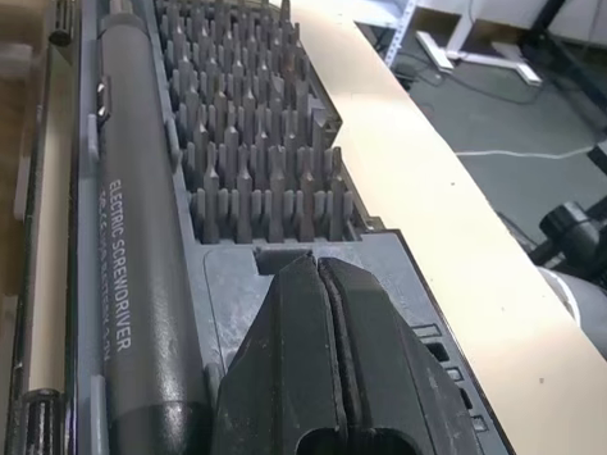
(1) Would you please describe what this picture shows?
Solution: Dark gripper jaws are in front of a case holding an electric screwdriver and rows of metal bits, set on a pale work surface with a grey floor in the background.
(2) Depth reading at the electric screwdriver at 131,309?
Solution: Around 9.3 centimetres.
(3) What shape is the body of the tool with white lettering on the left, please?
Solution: Its body is a long cylinder.
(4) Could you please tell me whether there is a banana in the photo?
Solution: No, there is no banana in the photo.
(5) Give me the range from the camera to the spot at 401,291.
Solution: It's roughly 12.3 centimetres from the lens.
